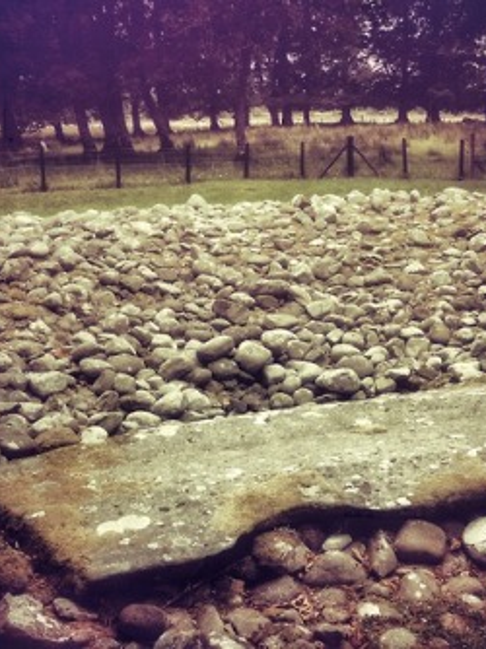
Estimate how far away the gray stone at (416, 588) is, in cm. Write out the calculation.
Endpoints: (399, 589), (439, 589)
Physical size ≈ 19.4 cm
Apparent size = 439 − 399 = 40 px
Focal length ≈ 730 px
Depth = focal length × physical size ÷ apparent size = 730 × 19.4 ÷ 40 = 354.0 cm
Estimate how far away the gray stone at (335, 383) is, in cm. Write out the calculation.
Endpoints: (314, 381), (361, 381)
Physical size ≈ 34.5 cm
Apparent size = 361 − 314 = 47 px
Depth = focal length × physical size ÷ apparent size = 730 × 34.5 ÷ 47 = 535.9 cm
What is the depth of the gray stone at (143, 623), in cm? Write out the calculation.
Endpoints: (116, 623), (169, 623)
Physical size ≈ 23.0 cm
Apparent size = 169 − 116 = 53 px
Depth = focal length × physical size ÷ apparent size = 730 × 23.0 ÷ 53 = 316.8 cm
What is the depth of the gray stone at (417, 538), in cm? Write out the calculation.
Endpoints: (392, 542), (448, 542)
Physical size ≈ 28.2 cm
Apparent size = 448 − 392 = 56 px
Depth = focal length × physical size ÷ apparent size = 730 × 28.2 ÷ 56 = 367.6 cm
